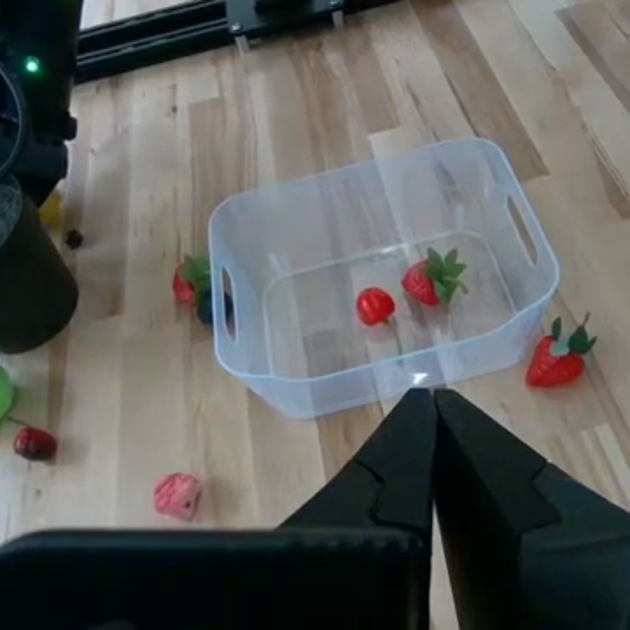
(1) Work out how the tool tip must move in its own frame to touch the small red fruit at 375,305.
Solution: Left by 2.1 cm, down by 6.7 cm, forward by 27.1 cm.
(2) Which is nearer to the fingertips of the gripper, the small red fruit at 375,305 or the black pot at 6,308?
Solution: The small red fruit.
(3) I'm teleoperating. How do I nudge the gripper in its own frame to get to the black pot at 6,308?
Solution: Left by 27.4 cm, down by 6.9 cm, forward by 26.8 cm.
